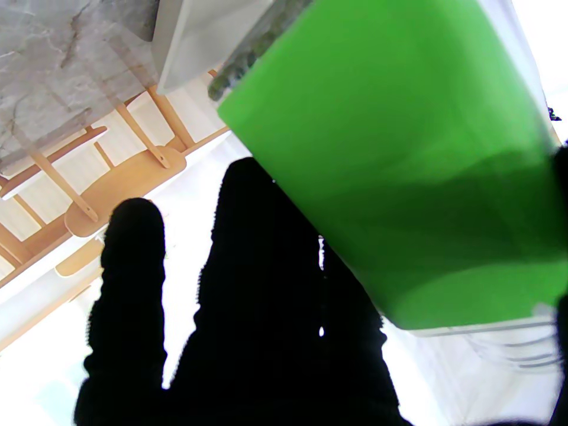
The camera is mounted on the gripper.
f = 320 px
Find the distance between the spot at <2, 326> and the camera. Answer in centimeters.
approx. 38.3 centimeters

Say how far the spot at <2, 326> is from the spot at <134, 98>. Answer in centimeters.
approx. 33.5 centimeters

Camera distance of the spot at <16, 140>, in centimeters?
approx. 34.1 centimeters

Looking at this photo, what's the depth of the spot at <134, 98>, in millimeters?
approx. 461 millimeters

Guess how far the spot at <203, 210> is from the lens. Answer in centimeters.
approx. 46.3 centimeters

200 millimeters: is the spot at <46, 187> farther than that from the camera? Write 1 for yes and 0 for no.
1

